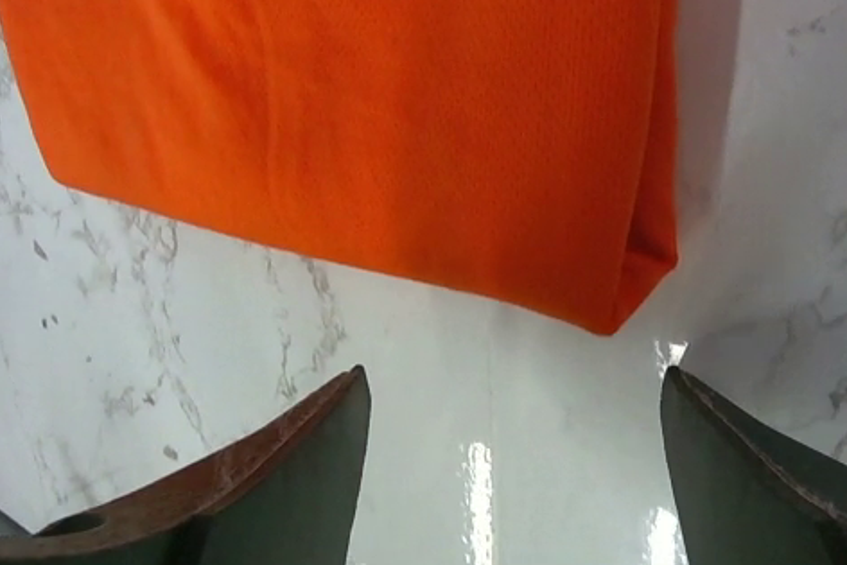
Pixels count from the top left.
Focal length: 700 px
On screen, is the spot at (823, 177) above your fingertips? yes
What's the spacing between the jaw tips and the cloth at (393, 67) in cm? 7.1cm
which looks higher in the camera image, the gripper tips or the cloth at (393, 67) the cloth at (393, 67)
